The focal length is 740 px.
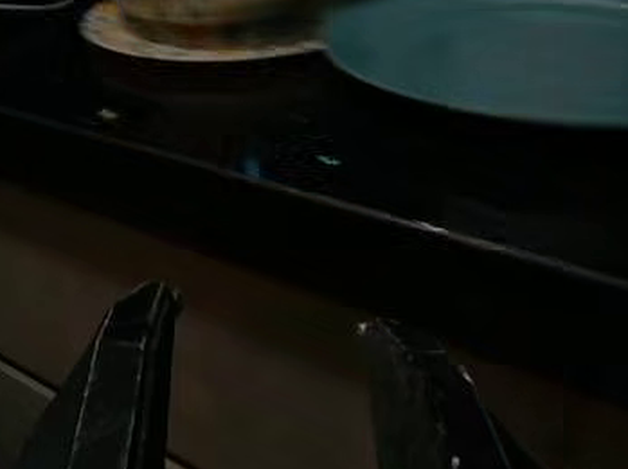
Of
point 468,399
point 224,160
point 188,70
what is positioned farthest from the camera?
point 188,70

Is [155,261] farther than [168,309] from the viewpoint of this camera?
Yes

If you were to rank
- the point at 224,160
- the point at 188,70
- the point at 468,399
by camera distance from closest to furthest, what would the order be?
1. the point at 468,399
2. the point at 224,160
3. the point at 188,70

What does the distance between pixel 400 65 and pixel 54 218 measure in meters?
0.20

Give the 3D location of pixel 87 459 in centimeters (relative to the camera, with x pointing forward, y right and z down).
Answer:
(7.0, -2.2, 2.2)

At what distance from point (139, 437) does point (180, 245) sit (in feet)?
0.88

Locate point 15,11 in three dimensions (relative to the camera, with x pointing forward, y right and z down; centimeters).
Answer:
(48.6, -20.7, -15.6)

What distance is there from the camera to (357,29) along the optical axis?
0.38 meters

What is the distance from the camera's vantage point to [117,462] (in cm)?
7.1

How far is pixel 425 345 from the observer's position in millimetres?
98

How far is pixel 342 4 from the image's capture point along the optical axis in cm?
43.1

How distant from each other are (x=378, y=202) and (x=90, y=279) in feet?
0.69

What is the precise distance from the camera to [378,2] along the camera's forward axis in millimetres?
424

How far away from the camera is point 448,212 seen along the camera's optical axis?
0.25m

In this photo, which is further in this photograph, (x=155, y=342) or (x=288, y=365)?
(x=288, y=365)

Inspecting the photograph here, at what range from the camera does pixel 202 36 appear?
403mm

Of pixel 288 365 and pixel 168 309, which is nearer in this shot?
pixel 168 309

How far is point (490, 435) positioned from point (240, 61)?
1.075 ft

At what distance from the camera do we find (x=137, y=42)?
0.41 meters

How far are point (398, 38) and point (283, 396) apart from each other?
7.45 inches

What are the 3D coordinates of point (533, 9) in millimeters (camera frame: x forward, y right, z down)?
(432, 123, -128)

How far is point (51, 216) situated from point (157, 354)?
0.33 meters

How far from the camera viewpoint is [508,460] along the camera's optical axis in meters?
0.08
